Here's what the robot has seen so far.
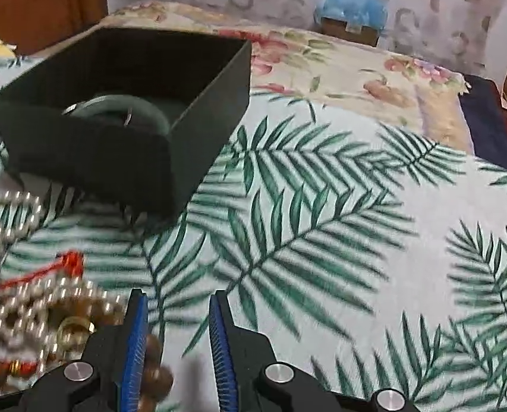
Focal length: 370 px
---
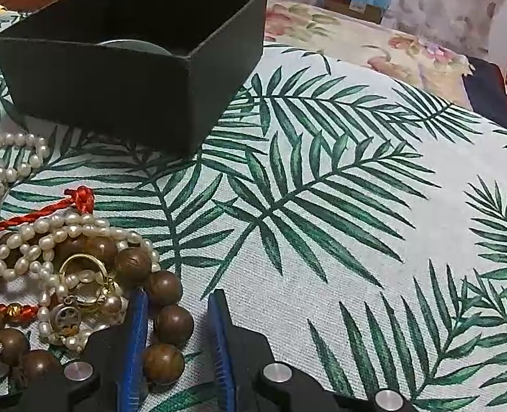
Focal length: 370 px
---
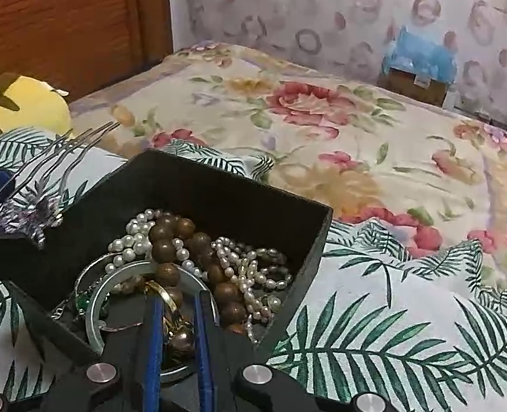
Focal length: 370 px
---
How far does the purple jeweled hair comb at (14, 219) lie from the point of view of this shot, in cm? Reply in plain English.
Its depth is about 13.8 cm.
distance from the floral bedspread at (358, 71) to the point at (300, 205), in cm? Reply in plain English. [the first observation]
Close to 99.2 cm.
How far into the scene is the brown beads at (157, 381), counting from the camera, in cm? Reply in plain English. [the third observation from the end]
Maybe 12.1 cm.
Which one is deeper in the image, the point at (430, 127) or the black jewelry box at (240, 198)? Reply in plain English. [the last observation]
I think the point at (430, 127).
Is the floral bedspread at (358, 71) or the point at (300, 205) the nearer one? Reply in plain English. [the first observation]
The point at (300, 205) sits closer.
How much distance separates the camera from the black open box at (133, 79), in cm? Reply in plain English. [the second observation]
Its depth is about 15.0 cm.
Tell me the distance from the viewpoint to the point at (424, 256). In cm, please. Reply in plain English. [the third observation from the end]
Looks like 18.8 cm.
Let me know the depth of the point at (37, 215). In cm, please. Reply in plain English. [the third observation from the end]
Around 17.8 cm.
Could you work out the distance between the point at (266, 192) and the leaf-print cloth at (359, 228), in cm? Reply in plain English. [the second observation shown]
I'd say 4.6 cm.
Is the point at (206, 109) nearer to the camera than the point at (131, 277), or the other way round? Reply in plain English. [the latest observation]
The nearer one is the point at (131, 277).
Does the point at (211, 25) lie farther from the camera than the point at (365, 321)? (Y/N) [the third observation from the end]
Y
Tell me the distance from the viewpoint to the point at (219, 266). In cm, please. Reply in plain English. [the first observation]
Somewhere near 17.4 cm.
